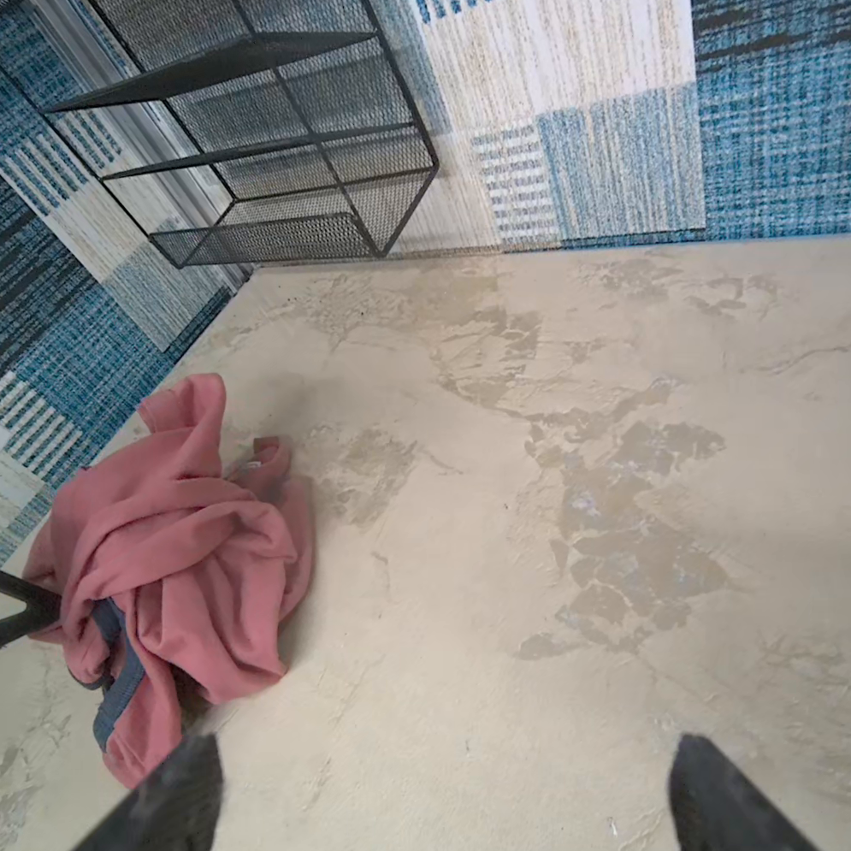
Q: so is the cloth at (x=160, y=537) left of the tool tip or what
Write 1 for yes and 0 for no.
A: 1
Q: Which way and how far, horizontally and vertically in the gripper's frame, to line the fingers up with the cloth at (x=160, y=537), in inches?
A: 6.5 in left / 4.4 in down.
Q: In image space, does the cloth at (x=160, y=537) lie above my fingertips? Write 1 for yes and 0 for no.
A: 1.
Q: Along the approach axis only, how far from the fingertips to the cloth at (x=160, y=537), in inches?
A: About 8.8 in.
